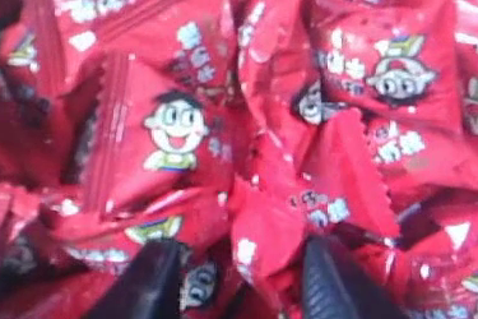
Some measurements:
The gap from the gripper tips to the candies at 175,126 is around 0.032 m.
